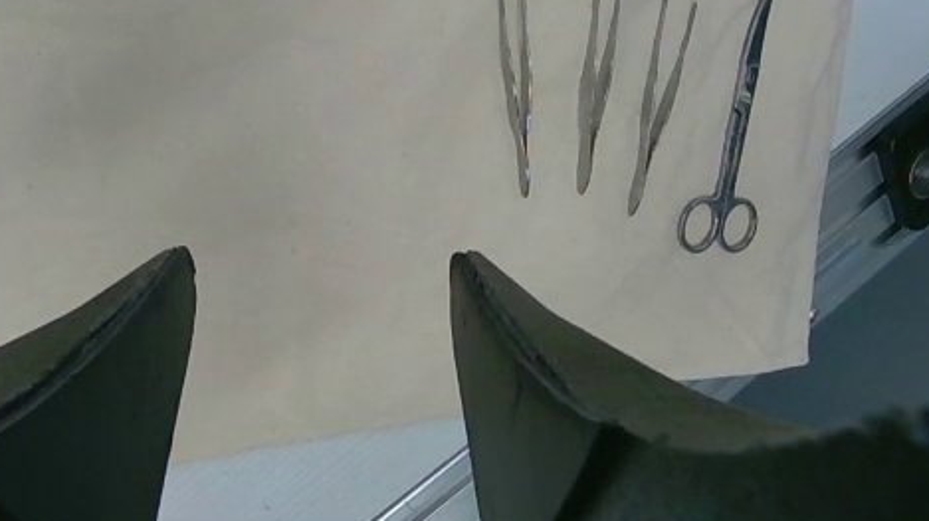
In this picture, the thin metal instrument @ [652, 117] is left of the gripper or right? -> Right.
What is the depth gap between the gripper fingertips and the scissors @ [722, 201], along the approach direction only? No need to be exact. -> 160mm.
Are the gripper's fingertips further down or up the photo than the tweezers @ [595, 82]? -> Down.
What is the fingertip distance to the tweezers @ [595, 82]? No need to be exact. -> 239mm.
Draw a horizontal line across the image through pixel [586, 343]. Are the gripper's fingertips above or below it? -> Above.
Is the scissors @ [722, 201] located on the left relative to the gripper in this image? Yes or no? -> No.
